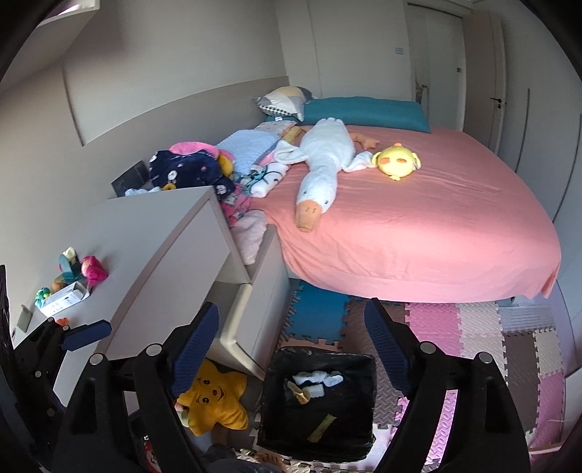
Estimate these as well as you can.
Find a goose plush. Give the pixel, then the depth in cm. If something is missing from the image, reply "can't see it".

(320, 174), 78.0 centimetres

What's the depth of point (327, 263) in this frame? Report lengths in cm.

Approx. 86.7 centimetres

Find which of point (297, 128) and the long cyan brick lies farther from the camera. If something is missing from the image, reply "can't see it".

can't see it

What is the distance between the camera and point (418, 308)? Report lengths in cm.

Approx. 89.5 centimetres

